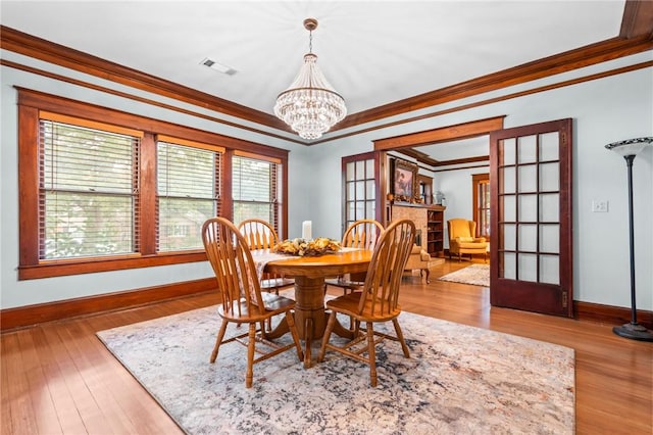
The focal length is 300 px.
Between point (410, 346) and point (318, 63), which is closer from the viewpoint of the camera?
point (410, 346)

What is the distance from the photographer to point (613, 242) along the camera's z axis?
2.85 metres

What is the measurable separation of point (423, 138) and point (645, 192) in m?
2.28

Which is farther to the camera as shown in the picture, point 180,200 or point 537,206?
point 180,200

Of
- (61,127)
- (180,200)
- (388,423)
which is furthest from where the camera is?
(180,200)

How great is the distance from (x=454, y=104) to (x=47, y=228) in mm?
4723

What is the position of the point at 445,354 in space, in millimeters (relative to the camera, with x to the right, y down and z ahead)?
(880, 1016, 2195)

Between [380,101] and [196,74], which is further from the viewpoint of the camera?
[380,101]

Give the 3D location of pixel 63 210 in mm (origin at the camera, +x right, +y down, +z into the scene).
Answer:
(-2644, -67, 2984)

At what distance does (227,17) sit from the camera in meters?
2.42

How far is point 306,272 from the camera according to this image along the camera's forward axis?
1.84 m

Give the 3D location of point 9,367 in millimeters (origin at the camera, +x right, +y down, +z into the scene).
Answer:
(-2129, 1004, 1993)

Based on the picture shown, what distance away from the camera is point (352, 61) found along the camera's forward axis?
309 centimetres

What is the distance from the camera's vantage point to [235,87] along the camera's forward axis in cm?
370

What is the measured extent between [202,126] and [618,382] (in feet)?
15.6

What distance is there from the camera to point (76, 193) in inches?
120

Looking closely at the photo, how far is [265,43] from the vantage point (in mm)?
2756

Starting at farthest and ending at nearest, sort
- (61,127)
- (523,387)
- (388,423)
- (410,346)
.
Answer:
(61,127) > (410,346) > (523,387) > (388,423)

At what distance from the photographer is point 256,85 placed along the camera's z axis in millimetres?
3627

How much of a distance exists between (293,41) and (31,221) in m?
2.96

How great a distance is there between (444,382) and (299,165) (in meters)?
4.31

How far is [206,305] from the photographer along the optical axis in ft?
11.4

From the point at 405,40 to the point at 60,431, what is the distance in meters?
3.54
